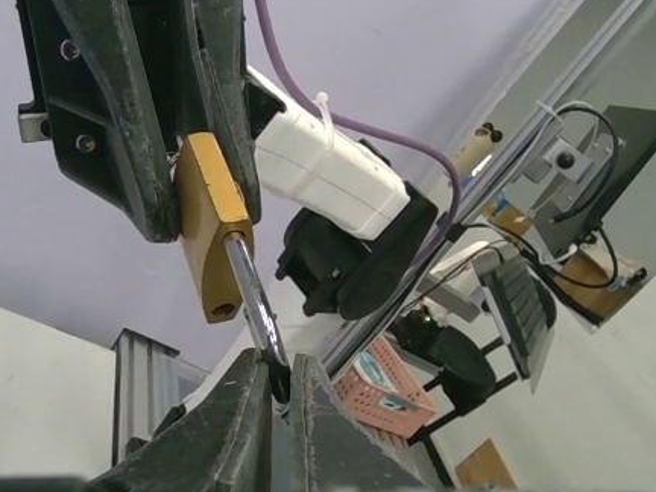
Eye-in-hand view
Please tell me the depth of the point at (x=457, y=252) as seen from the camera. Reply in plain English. The camera is 0.944 m from the point at (x=457, y=252).
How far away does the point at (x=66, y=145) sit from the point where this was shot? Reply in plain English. It's roughly 0.209 m from the lens.
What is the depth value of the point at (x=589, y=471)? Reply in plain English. 2.484 m, roughly.
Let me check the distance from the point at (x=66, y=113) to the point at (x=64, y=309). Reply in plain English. Somewhere around 0.755 m.
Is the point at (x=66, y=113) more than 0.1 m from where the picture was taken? Yes.
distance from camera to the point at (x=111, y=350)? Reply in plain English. Somewhere near 0.935 m.
